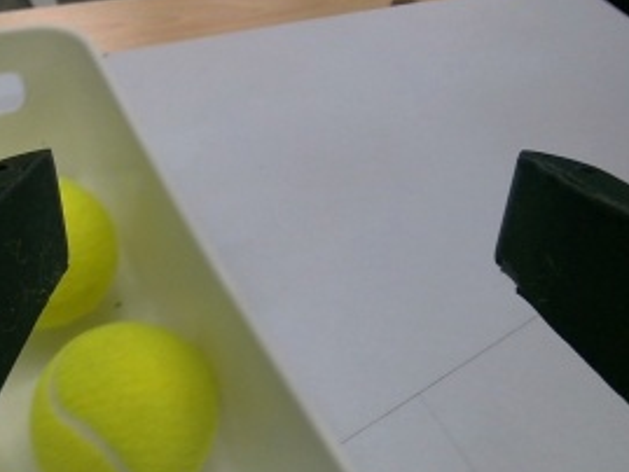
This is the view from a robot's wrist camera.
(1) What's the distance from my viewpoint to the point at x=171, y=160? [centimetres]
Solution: 31.0 centimetres.
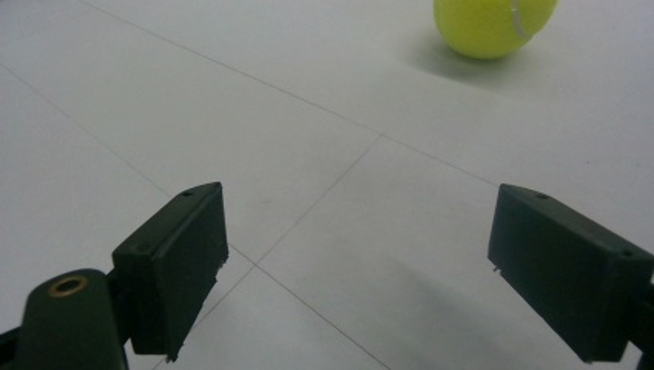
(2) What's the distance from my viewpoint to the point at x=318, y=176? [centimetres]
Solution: 16.1 centimetres.
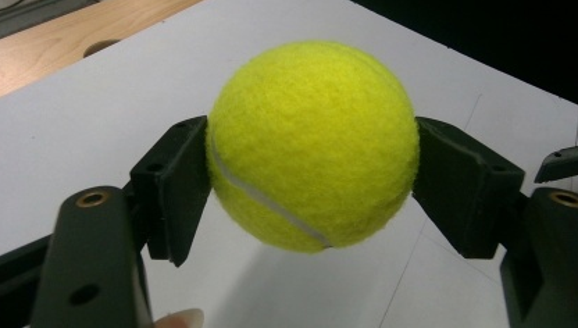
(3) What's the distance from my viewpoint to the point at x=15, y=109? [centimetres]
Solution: 21.8 centimetres.
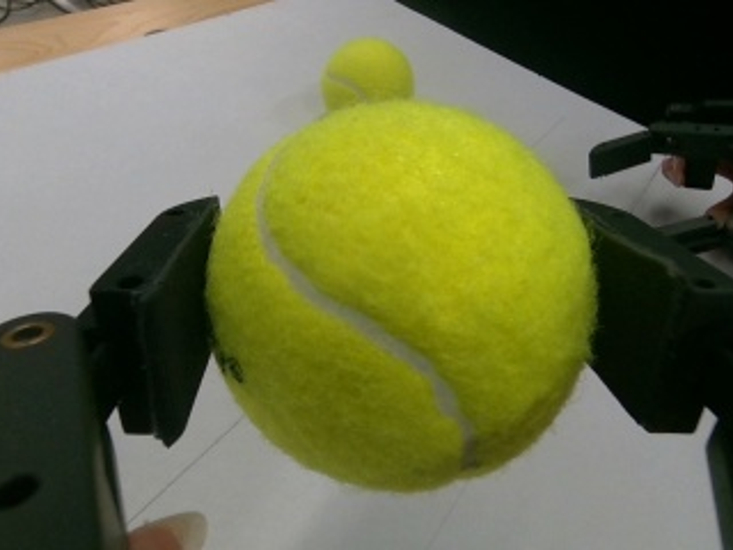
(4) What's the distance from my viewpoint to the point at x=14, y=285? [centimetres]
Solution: 23.2 centimetres.
